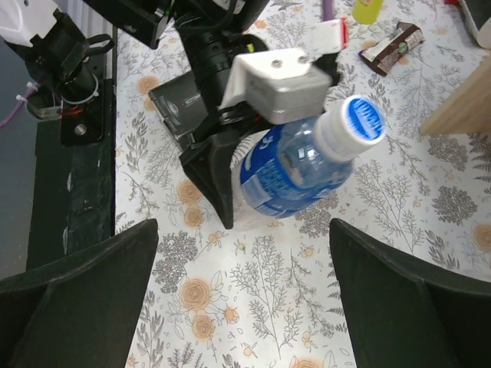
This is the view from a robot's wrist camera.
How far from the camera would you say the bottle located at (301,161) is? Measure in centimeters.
18.3 centimeters

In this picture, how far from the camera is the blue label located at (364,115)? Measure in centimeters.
15.9 centimeters

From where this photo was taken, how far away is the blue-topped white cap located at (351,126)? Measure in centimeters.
15.4 centimeters

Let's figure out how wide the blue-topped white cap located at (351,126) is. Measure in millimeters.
38 millimeters

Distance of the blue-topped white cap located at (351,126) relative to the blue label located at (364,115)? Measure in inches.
0.5 inches

